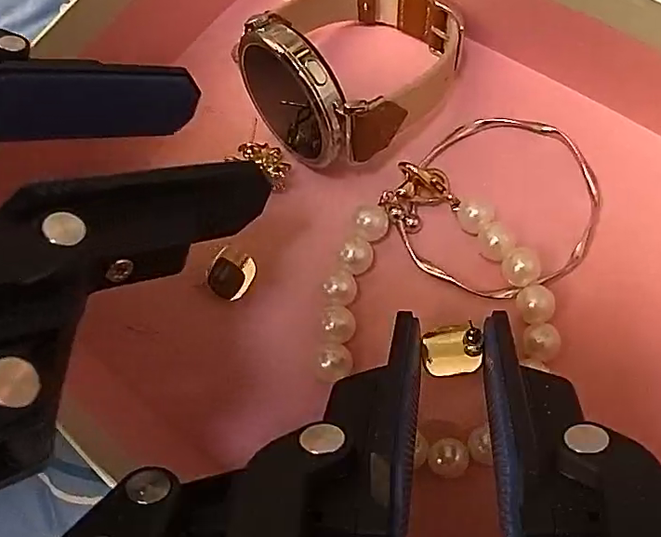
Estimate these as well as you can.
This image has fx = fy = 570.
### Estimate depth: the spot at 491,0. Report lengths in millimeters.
141 mm

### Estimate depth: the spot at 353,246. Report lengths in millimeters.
146 mm

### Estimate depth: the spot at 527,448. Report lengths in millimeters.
80 mm

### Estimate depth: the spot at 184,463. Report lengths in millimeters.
137 mm

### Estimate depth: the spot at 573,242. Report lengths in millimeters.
139 mm

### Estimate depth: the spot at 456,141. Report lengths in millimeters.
154 mm

